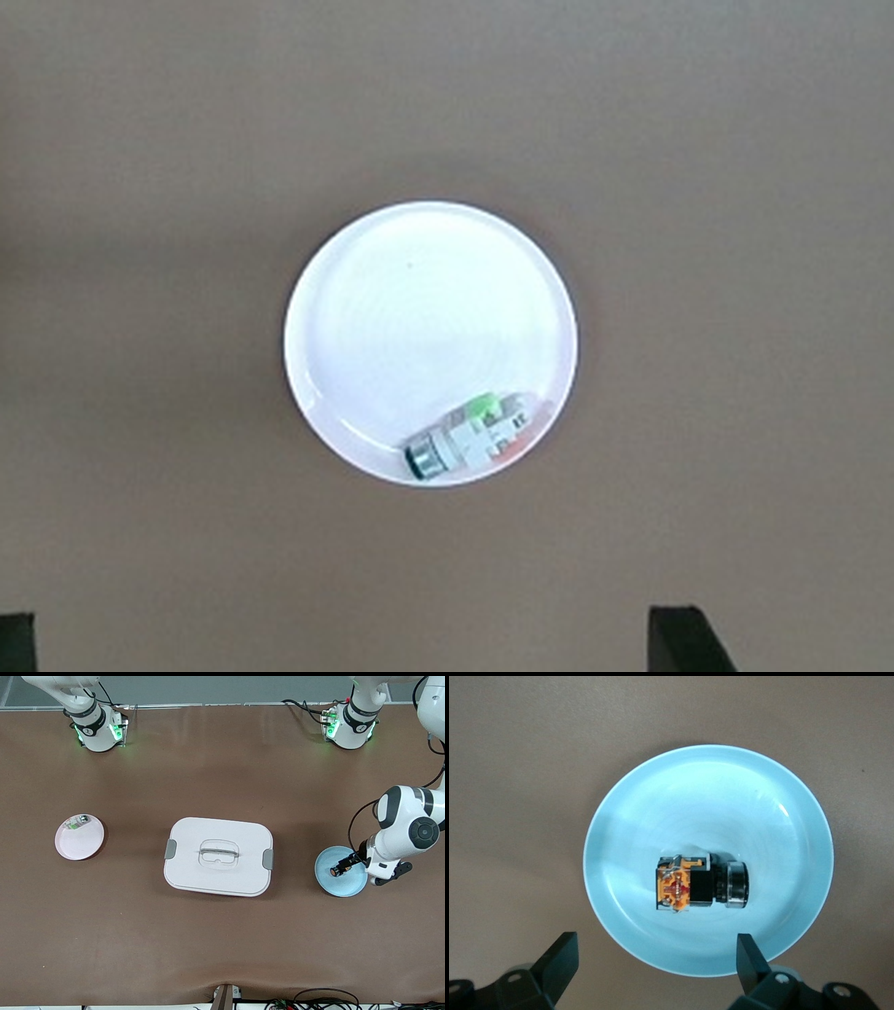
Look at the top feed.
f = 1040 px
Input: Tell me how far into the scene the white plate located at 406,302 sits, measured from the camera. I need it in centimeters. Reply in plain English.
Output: Measured from the camera, the white plate located at 406,302 is 66.5 centimeters away.
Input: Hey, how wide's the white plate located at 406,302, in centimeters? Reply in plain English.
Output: The span of the white plate located at 406,302 from edge to edge is 18.4 centimeters.
